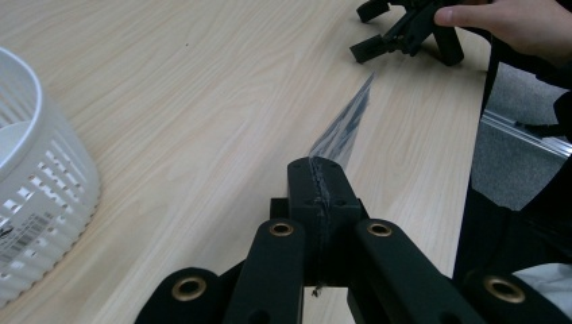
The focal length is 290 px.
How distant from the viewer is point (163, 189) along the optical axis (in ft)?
0.827

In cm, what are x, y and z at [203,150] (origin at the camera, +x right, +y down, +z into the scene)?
(-7.9, -1.1, 27.8)

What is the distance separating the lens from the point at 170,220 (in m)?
0.238

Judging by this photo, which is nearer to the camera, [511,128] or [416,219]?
[416,219]

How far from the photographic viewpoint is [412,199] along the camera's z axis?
27.8 cm

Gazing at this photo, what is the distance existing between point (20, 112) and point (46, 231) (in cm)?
10.9

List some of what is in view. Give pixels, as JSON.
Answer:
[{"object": "tube", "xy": [344, 128]}]

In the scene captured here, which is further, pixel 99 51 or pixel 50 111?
pixel 99 51

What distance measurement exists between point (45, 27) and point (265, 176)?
325 mm

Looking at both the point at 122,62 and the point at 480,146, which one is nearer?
the point at 122,62

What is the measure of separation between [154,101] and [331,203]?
0.899 feet

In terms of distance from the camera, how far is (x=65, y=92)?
295 millimetres

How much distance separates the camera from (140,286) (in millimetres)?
209

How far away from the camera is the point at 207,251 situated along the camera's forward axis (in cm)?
22.9

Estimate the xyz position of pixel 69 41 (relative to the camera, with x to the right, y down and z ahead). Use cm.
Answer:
(-25.1, -14.0, 33.7)

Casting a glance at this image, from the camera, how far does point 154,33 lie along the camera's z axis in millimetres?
362

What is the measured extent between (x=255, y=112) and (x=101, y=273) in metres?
0.196

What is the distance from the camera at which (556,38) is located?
29.3cm
